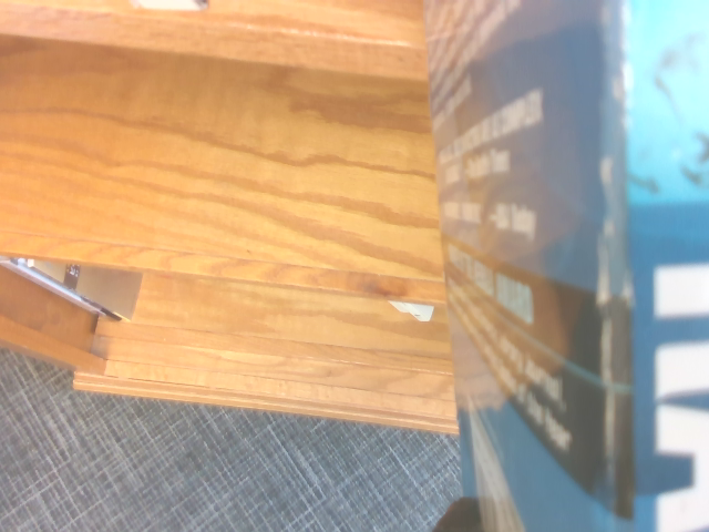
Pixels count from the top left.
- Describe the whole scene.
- Light brown wooden shelving with a visible grain fills much of the left and middle, and a grey carpet with thin crisscrossing lines lies below it. On the right, very close to the camera, is a shiny blue object printed with blurry text and large white letters. Small whitish items can be seen at the shelves.
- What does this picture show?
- It shows a tilted, slightly blurry view of wooden shelves above a grey carpet, with a blue printed cover close to the camera on the right.
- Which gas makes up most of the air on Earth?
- Nitrogen
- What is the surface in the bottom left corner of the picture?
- Grey patterned carpet
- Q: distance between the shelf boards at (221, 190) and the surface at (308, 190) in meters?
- 0.072 m
